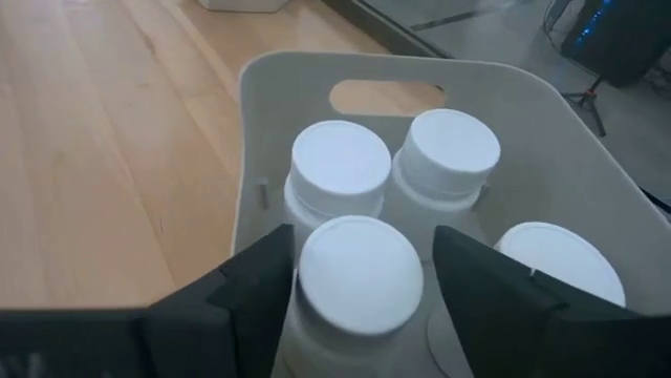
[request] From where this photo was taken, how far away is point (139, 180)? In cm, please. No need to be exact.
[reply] ~20 cm
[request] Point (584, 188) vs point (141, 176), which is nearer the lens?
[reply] point (584, 188)
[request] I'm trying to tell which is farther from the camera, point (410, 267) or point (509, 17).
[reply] point (509, 17)
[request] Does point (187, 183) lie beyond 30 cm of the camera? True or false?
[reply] false
